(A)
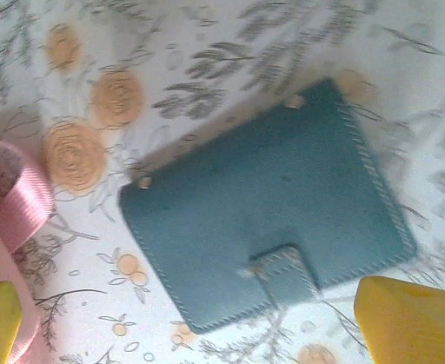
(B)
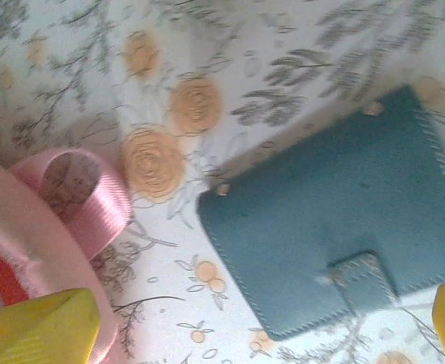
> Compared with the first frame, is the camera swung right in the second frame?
no
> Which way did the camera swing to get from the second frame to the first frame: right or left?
right
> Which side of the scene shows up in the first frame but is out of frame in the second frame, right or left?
right
